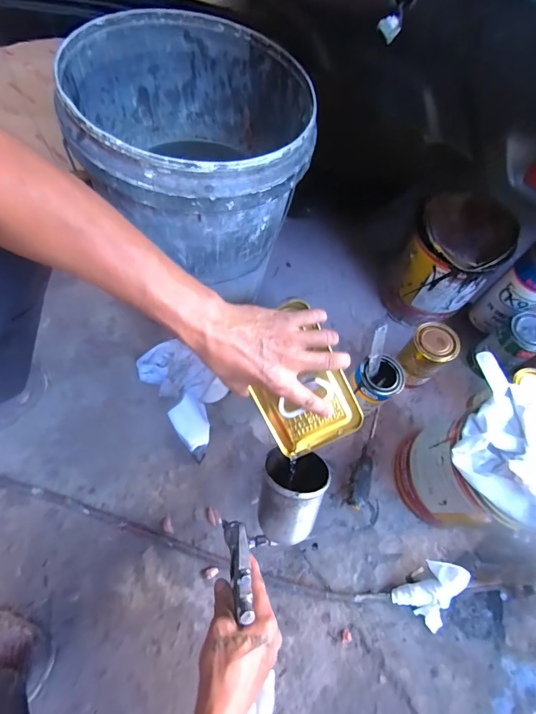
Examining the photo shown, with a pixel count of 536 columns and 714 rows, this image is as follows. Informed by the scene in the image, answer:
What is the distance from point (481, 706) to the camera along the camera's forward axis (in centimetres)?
51.5

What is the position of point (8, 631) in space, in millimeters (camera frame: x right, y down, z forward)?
(-350, 371, 501)

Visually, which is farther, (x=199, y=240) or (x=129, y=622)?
(x=129, y=622)

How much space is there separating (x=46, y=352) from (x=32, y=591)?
382 millimetres

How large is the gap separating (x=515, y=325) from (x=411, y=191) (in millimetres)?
369

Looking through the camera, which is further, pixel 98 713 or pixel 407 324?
pixel 407 324

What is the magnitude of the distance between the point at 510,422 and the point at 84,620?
25.30 inches

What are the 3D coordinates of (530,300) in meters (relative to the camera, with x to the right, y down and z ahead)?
(0.453, -0.098, 0.641)

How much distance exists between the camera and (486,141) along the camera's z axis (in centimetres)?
41.3

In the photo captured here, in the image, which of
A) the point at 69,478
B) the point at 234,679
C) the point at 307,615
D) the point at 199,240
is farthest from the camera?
the point at 69,478

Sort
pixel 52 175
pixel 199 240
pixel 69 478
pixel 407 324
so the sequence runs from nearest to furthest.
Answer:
pixel 52 175 < pixel 199 240 < pixel 69 478 < pixel 407 324

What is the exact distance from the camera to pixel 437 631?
21.35 inches

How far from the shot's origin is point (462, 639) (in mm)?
543

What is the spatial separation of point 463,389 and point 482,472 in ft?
1.049

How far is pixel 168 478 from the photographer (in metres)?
0.607

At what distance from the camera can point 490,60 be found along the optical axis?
35.5cm

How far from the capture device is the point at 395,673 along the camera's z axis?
20.43 inches

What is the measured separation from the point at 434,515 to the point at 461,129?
516mm

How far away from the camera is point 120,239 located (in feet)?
1.000

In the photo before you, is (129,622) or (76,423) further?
(76,423)

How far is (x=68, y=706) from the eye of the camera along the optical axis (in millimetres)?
500

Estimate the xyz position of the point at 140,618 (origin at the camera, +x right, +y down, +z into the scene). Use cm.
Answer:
(-18.8, 38.5, 54.5)

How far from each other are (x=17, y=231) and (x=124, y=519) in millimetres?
459
